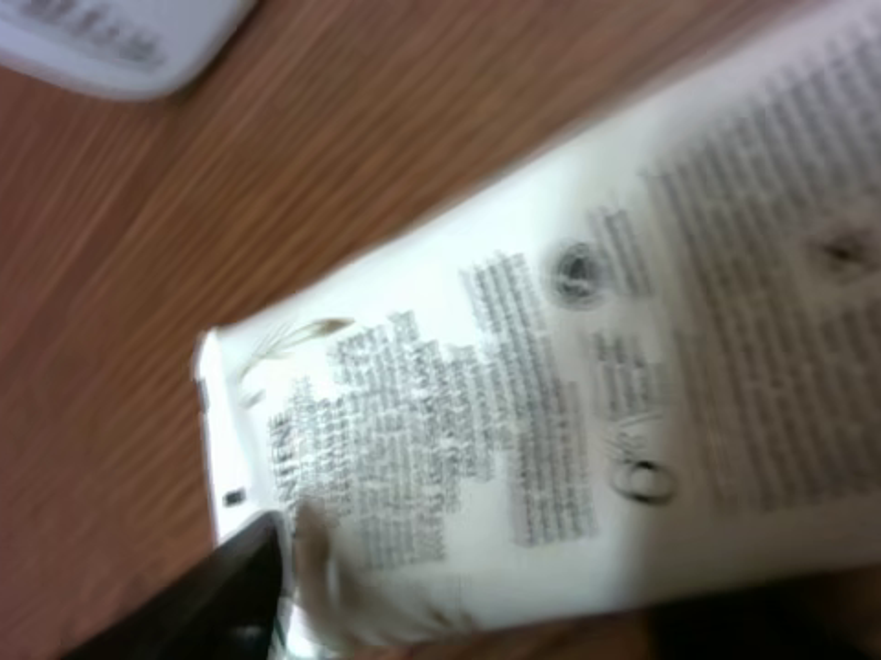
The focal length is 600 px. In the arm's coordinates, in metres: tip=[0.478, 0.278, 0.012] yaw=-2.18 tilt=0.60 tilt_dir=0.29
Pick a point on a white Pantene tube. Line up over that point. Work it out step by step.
White Pantene tube: pixel (678, 382)
Spot straight below the gripper: (464, 545)
Error right in the picture: about 0.031 m
Error up in the picture: about 0.029 m
Picture right, in the arm's axes = (cos(yaw), sin(yaw)) = (cos(-2.18), sin(-2.18)) = (-0.572, -0.820)
Picture up, in the arm's axes = (-sin(yaw), cos(yaw)) = (0.820, -0.572)
Move = error right * picture right + error up * picture up = 0.031 * (-0.572, -0.820) + 0.029 * (0.820, -0.572) = (0.006, -0.042) m
Goal = tip + move = (0.478, 0.278) + (0.006, -0.042) = (0.484, 0.236) m
Distance to move = sqrt(0.006^2 + (-0.042)^2) = 0.042 m
Lined up already (within 0.02 m)? 0.042 >= 0.02, so no
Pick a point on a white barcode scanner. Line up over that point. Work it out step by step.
White barcode scanner: pixel (118, 48)
Spot straight below the gripper: (464, 545)
Error right in the picture: about -0.093 m
Error up in the picture: about 0.095 m
Picture right, in the arm's axes = (cos(yaw), sin(yaw)) = (cos(-2.18), sin(-2.18)) = (-0.572, -0.820)
Picture up, in the arm's axes = (-sin(yaw), cos(yaw)) = (0.820, -0.572)
Move = error right * picture right + error up * picture up = -0.093 * (-0.572, -0.820) + 0.095 * (0.820, -0.572) = (0.131, 0.022) m
Goal = tip + move = (0.478, 0.278) + (0.131, 0.022) = (0.609, 0.300) m
Distance to move = sqrt(0.131^2 + 0.022^2) = 0.133 m
Lined up already (within 0.02 m)? 0.133 >= 0.02, so no
